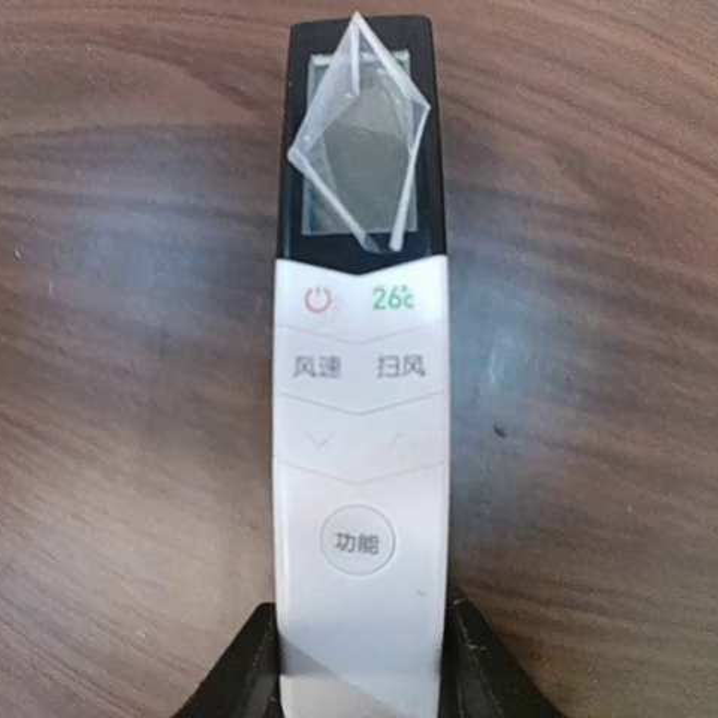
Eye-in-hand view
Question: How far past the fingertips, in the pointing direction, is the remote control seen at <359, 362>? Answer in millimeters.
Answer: 9

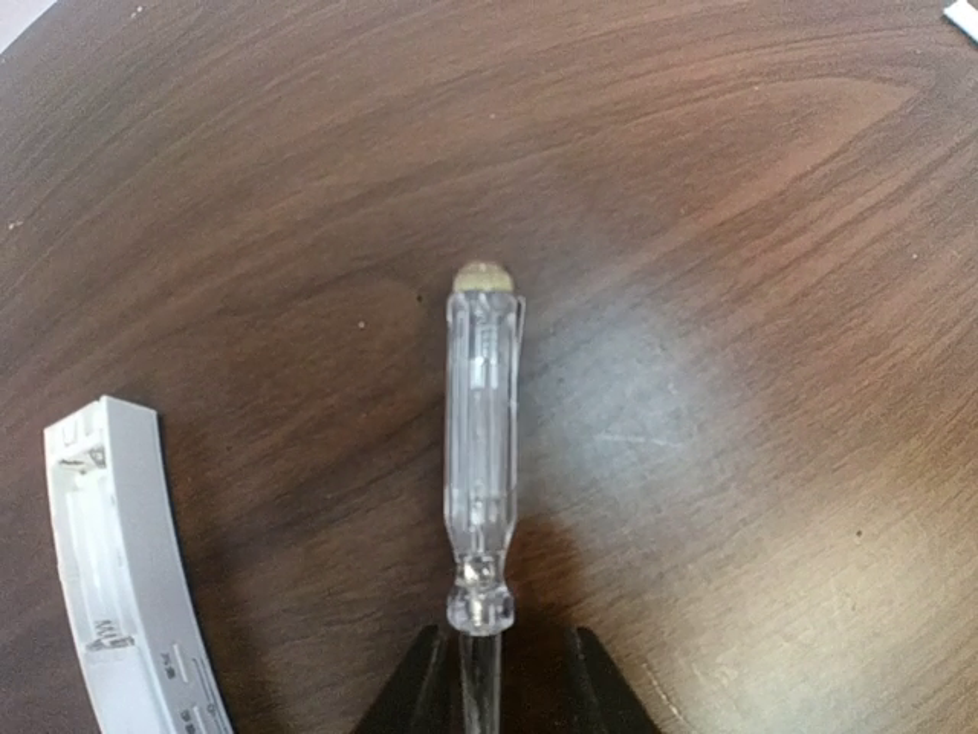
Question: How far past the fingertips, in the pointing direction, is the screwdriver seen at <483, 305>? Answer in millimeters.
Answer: 43

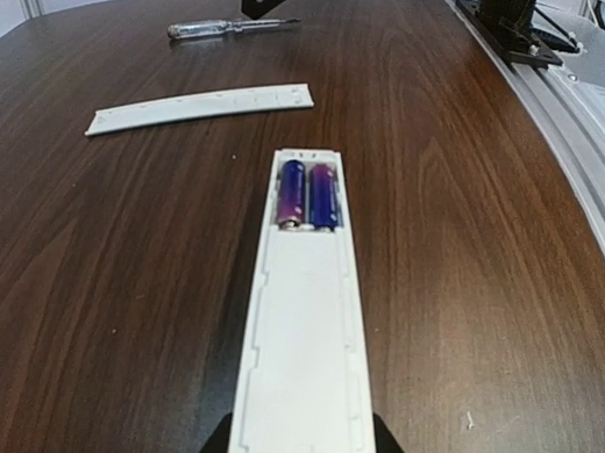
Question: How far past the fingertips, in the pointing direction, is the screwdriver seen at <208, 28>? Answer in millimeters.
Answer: 326

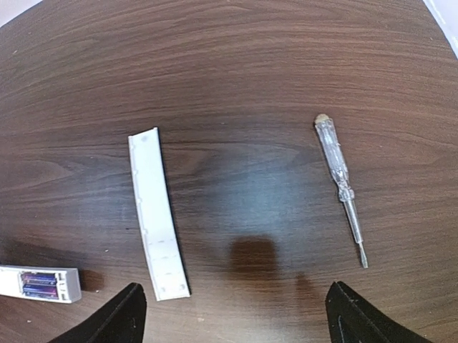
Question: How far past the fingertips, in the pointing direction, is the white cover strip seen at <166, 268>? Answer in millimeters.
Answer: 72

